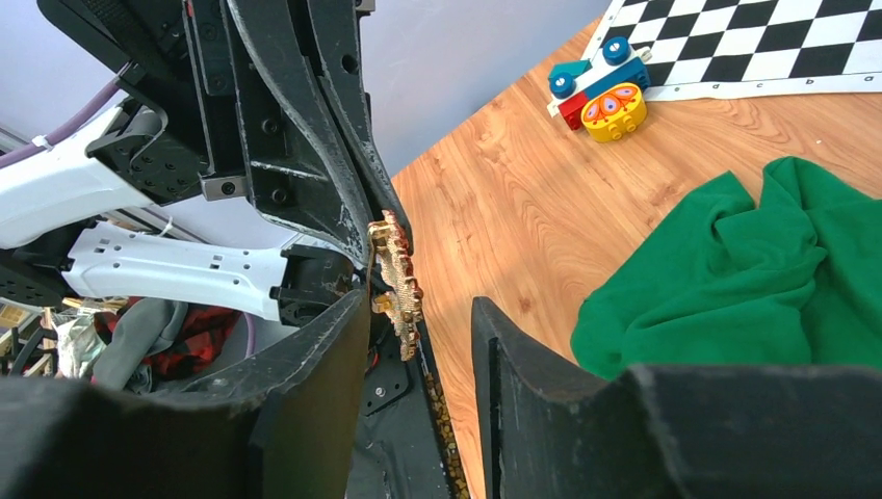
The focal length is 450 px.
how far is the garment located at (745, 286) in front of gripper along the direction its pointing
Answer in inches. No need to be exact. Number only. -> 3
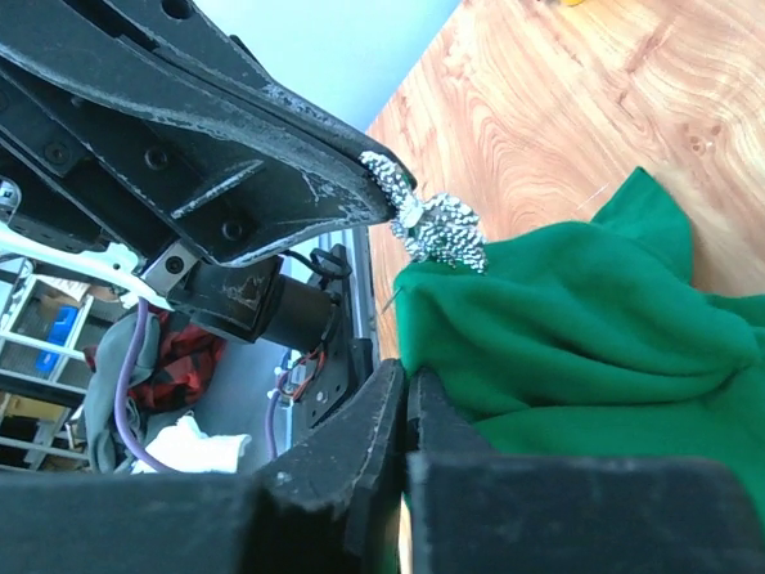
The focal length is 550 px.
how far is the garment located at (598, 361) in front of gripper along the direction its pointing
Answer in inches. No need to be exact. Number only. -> 1
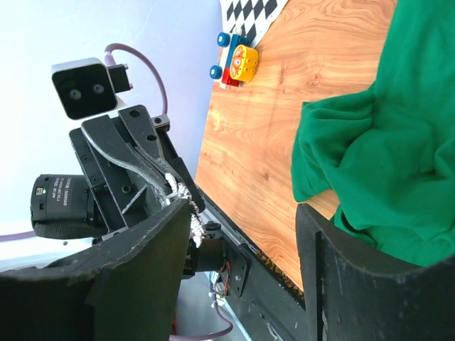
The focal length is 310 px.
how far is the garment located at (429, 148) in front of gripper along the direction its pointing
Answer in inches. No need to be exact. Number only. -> 4
